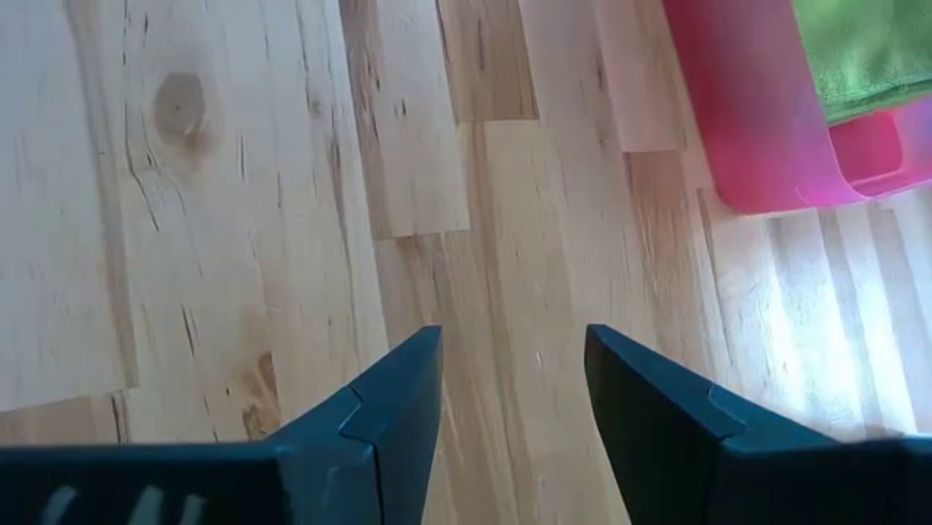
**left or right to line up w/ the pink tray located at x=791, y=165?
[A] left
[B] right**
[B] right

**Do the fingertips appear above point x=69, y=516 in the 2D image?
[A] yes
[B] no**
[A] yes

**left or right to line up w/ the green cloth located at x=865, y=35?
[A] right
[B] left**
[A] right

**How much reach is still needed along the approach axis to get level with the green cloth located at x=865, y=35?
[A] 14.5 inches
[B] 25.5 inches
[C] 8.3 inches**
[C] 8.3 inches

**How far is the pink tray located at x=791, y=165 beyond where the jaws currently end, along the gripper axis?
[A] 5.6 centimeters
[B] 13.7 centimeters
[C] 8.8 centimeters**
[B] 13.7 centimeters

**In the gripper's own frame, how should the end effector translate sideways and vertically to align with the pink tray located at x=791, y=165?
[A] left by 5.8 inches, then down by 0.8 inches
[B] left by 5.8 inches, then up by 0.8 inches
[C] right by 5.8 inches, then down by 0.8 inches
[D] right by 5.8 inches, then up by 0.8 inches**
[D] right by 5.8 inches, then up by 0.8 inches

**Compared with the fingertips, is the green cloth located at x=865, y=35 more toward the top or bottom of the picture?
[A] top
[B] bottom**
[A] top

